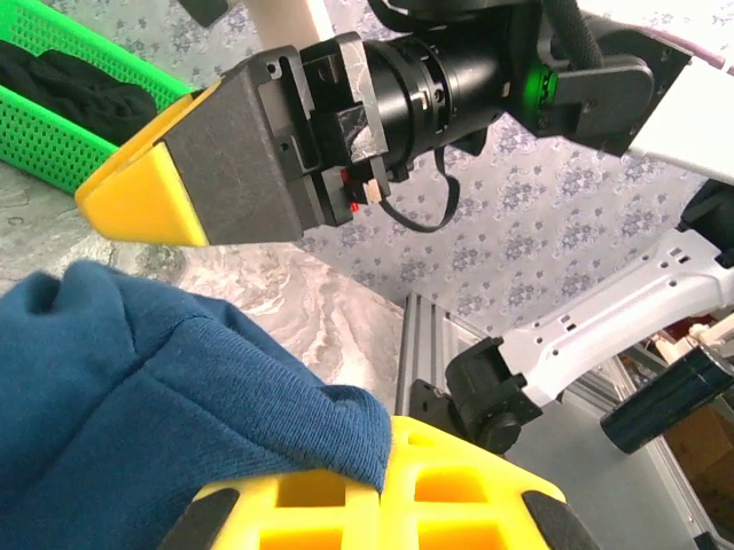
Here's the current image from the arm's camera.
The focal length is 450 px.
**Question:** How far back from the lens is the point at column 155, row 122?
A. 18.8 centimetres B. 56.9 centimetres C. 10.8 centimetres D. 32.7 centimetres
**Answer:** A

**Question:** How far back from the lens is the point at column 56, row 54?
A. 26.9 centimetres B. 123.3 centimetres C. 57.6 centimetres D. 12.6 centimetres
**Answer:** C

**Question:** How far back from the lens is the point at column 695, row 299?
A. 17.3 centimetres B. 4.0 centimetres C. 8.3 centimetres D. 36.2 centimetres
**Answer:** D

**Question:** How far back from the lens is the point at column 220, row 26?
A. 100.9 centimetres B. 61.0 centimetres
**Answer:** B

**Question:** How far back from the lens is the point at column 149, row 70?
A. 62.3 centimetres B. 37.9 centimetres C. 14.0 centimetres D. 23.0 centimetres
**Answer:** A

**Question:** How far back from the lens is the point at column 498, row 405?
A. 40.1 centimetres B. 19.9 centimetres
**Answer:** A

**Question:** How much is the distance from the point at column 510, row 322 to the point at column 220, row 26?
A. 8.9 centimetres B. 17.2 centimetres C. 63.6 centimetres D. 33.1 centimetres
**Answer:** C

